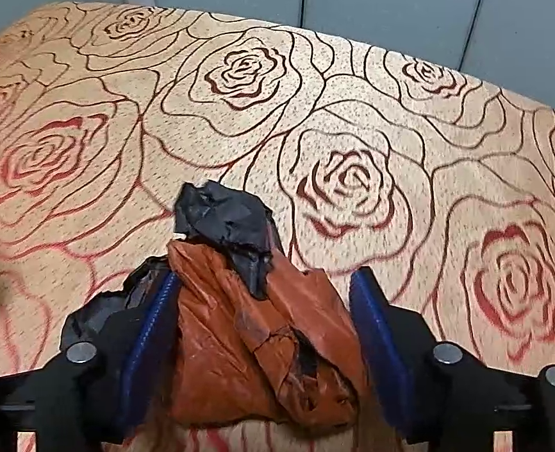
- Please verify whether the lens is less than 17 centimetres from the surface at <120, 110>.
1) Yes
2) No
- 2) No
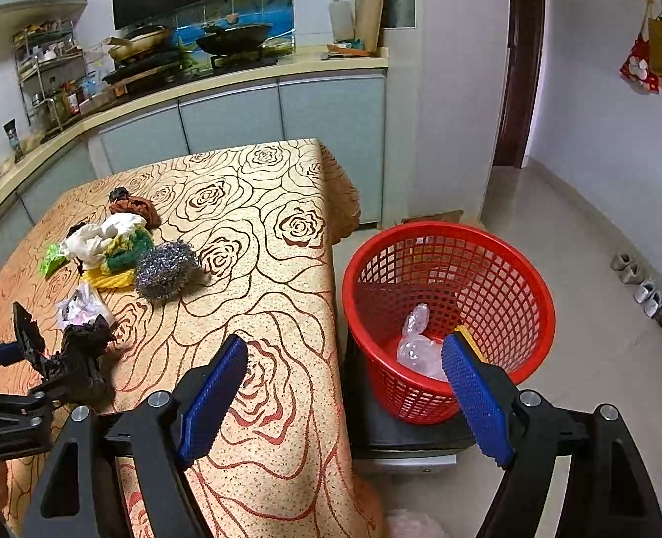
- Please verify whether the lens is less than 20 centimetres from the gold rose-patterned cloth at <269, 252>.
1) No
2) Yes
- 1) No
